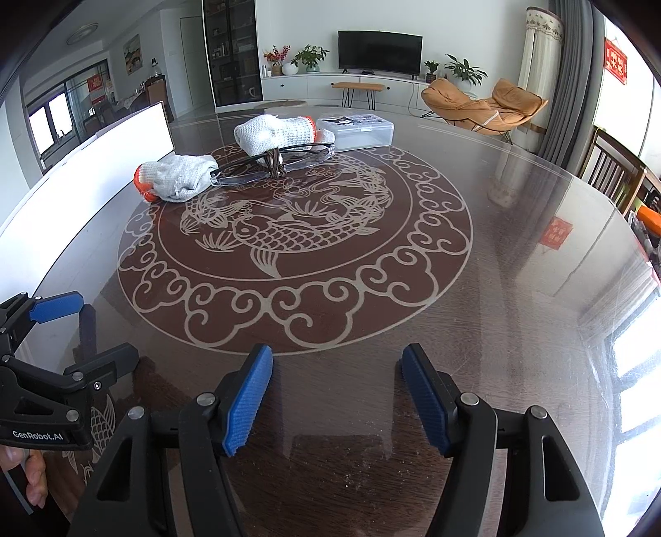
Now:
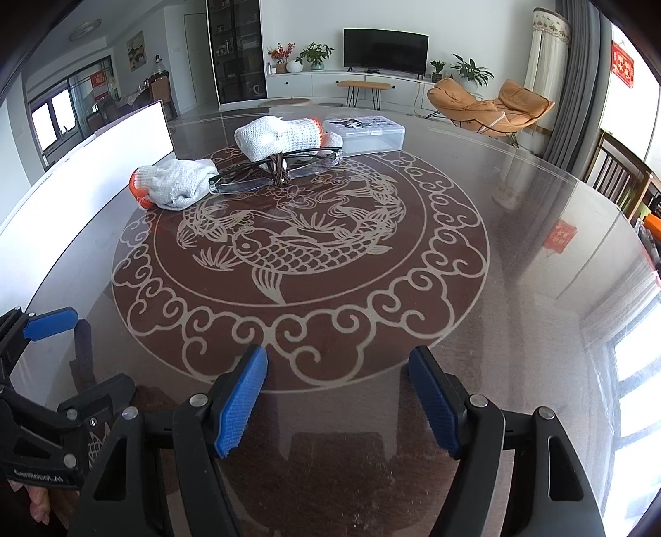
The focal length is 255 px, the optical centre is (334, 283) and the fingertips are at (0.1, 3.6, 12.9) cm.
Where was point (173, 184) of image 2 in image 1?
[177, 177]
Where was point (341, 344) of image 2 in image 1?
[332, 311]
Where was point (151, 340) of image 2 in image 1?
[155, 315]
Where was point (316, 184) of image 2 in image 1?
[309, 176]
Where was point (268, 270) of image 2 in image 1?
[265, 250]
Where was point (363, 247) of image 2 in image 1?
[353, 229]
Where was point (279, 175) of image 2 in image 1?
[275, 169]
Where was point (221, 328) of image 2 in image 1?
[221, 301]
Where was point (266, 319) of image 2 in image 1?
[263, 291]
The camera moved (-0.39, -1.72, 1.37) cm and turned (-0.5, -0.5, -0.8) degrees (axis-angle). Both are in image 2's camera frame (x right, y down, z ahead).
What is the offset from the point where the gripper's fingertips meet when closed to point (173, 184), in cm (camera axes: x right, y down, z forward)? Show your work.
In image 1: (177, 177)
Lens distortion: too large to triangulate
Depth ~ 18.7 cm
Right of the camera ~ -14.8 cm
Down from the camera ~ -9.1 cm
Offset = (right, down, depth) - fingertips = (-14.8, -9.1, 18.7) - (0.1, 3.6, 12.9) = (-14.9, -12.7, 5.8) cm
Between the fingers? no
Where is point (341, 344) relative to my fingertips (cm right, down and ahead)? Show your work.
In image 1: (332, 311)
Lens distortion: small
Corrected for the turn = (332, 311) rotated by (0.5, 0.5, 0.8) degrees = (334, 309)
Parallax in y = 309 - 344 = -35 px
Pixels from centre = 309 - 283 = 26 px
Depth = (focal length * move down - pixels from centre * move ahead) / parallax = (255 * (-1.72) - 26 * 1.37) / (-35) = (-438.6 - 35.62) / (-35) = -474.22 / (-35) = 13.5 cm
Right of the camera = (x - centre x) * depth / focal length = (341 - 334) * 13.5 / 255 = 0.4 cm
Down from the camera = (y - centre y) * depth / focal length = (344 - 283) * 13.5 / 255 = 3.2 cm
Offset = (right, down, depth) - fingertips = (0.4, 3.2, 13.5) - (0.1, 3.6, 12.9) = (0.3, -0.4, 0.6) cm
Between the fingers? maybe
